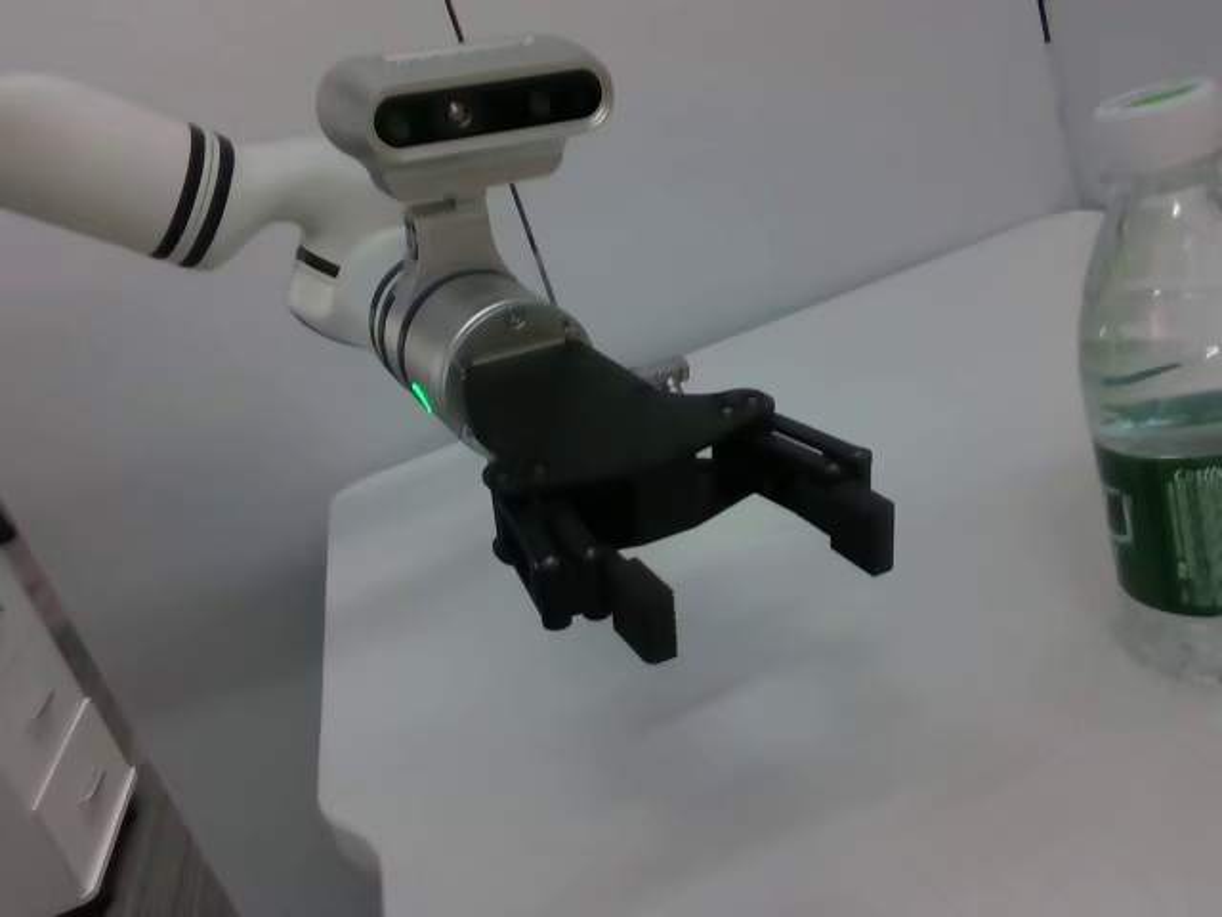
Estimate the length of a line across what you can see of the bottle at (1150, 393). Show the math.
Physical size ~ 17.9 cm
Endpoints: (1150, 88), (1150, 663)
Apparent size = 663 - 88 = 575 px
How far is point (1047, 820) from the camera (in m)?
0.333
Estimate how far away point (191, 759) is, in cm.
85.4
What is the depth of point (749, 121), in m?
0.800
